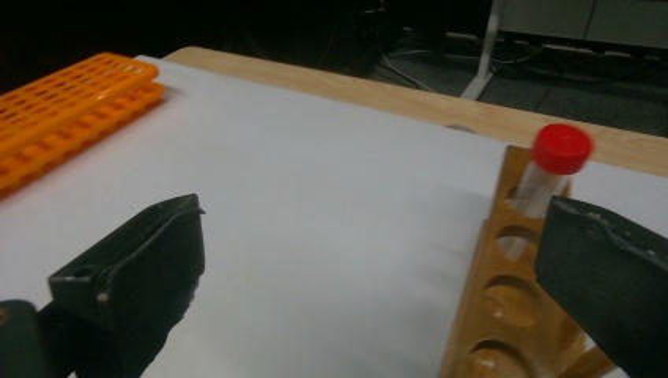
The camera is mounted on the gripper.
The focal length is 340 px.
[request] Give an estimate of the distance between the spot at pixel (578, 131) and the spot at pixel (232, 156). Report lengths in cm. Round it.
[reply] Somewhere around 31 cm.
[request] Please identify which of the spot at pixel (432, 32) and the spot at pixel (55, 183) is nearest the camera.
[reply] The spot at pixel (55, 183) is closer.
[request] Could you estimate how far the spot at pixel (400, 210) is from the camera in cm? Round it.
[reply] 29 cm.
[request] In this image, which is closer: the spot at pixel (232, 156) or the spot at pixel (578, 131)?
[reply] The spot at pixel (578, 131) is closer to the camera.
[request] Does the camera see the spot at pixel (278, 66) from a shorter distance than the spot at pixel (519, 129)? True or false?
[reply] false
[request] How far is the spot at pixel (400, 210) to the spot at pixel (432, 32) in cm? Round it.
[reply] 162 cm or so.
